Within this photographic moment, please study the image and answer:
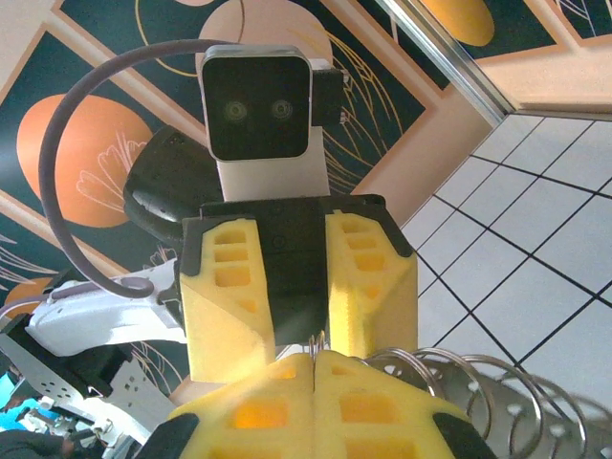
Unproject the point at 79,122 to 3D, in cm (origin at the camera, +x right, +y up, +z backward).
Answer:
(-42.3, 20.7, -70.2)

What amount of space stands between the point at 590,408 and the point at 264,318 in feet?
1.137

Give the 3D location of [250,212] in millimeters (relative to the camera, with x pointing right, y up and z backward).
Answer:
(-24, 9, -165)

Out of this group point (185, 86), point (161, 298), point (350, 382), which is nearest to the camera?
point (350, 382)

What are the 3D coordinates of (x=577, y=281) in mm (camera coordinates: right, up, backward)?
(282, -50, -389)

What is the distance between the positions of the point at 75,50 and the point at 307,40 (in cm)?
41.3

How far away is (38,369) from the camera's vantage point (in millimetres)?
376

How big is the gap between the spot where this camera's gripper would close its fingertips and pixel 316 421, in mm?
32

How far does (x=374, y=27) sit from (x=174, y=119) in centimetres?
41.1

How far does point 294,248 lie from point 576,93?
22.79 inches

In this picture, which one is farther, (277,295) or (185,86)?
(185,86)

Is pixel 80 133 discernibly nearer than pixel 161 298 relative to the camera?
No

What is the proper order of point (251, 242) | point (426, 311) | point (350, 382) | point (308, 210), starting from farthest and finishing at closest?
1. point (426, 311)
2. point (308, 210)
3. point (251, 242)
4. point (350, 382)

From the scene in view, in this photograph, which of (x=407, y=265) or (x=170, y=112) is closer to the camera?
(x=407, y=265)

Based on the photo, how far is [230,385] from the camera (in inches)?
2.88

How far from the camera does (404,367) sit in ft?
0.370

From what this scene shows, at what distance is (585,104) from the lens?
0.540 m

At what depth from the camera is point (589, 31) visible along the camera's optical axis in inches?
16.87

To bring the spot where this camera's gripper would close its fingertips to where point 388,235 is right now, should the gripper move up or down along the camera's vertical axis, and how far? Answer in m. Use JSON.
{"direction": "up", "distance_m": 0.034}

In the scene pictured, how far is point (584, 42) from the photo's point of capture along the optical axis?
449mm

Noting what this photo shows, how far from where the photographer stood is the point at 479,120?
29.95 inches

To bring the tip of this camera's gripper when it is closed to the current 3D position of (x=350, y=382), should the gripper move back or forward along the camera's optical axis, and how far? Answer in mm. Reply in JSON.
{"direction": "back", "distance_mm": 19}

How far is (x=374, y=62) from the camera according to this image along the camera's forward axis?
0.713m

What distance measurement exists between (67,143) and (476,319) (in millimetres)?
762

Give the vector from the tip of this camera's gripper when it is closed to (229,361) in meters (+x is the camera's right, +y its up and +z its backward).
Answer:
(-0.024, -0.002, -0.014)

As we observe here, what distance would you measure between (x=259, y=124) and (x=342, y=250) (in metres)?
0.068

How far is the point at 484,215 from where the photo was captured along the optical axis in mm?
576
